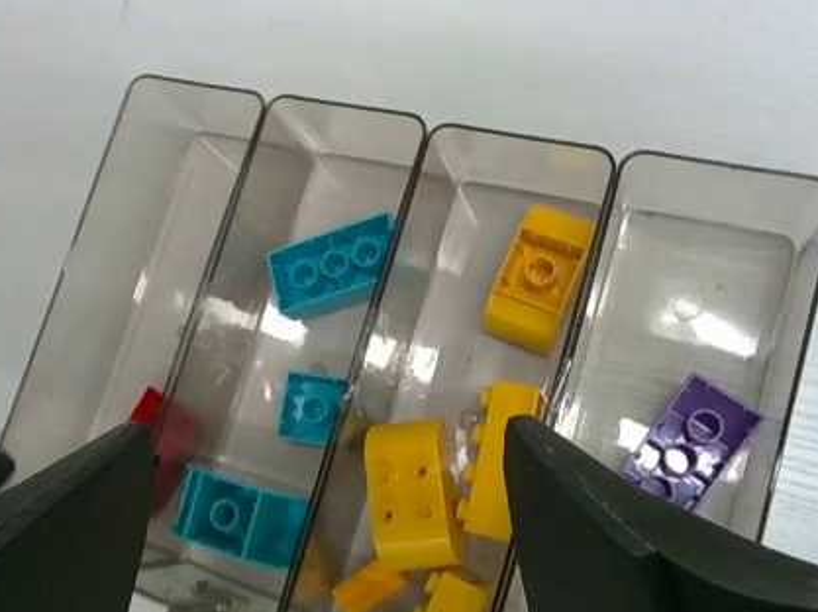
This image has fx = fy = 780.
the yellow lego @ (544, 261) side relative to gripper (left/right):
right
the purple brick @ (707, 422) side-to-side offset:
right: 14.5 cm
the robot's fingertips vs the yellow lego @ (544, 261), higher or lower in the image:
lower
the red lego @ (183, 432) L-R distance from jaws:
left: 7.3 cm
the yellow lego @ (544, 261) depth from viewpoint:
33.7 cm
